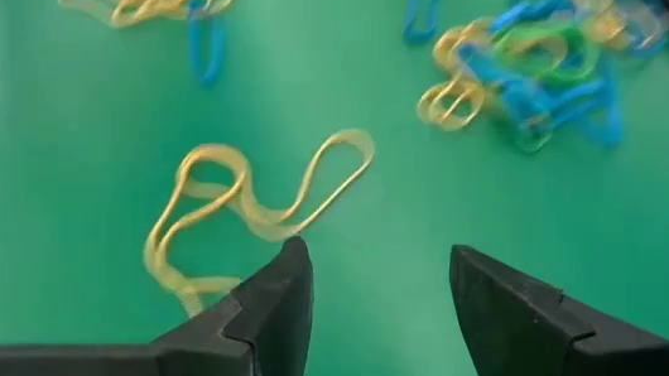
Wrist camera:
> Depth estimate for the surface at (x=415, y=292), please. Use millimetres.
212 mm
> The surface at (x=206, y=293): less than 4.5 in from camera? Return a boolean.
False
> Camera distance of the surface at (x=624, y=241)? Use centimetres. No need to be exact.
22 cm
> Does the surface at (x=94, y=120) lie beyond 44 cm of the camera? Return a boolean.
False
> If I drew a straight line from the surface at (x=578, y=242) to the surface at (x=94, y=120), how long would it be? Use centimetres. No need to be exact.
32 cm
